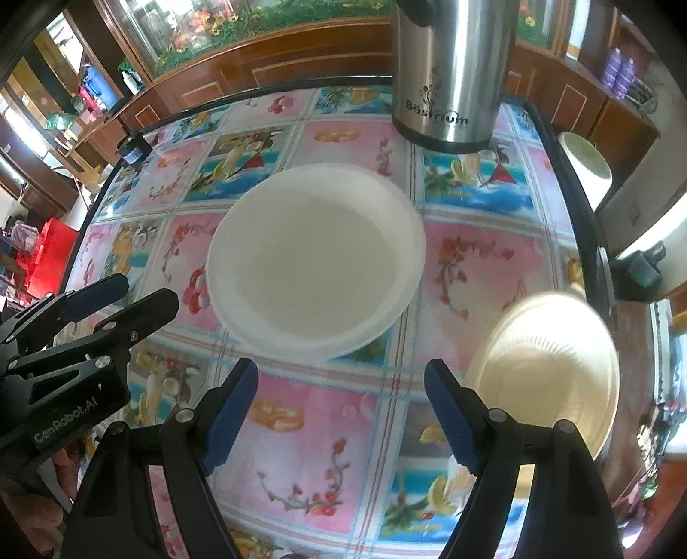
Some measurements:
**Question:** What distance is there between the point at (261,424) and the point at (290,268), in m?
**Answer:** 0.131 m

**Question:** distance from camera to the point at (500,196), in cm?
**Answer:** 21.9 cm

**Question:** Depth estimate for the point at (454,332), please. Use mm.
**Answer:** 186 mm

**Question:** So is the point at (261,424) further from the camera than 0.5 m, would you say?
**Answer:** no

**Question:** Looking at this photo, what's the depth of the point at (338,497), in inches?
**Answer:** 6.1 in

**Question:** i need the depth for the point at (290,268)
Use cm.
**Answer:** 22.0 cm

